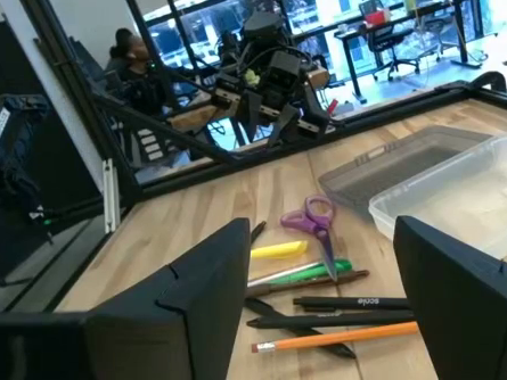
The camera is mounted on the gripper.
Which direction, left or right as seen in the image, should the dark pen near <255, 305> be nudged to get it closer to the orange pencil near <400, 329>? -> Right
From the viewpoint of someone facing the lens, which side is the purple-handled scissors near <305, 220> on when compared to the orange pencil near <400, 329>, left or right? -> Right
Once the picture is rotated 180 degrees, which would have the smaller top-origin y pixel value, the purple-handled scissors near <305, 220> or the orange pencil near <400, 329>? -> The orange pencil
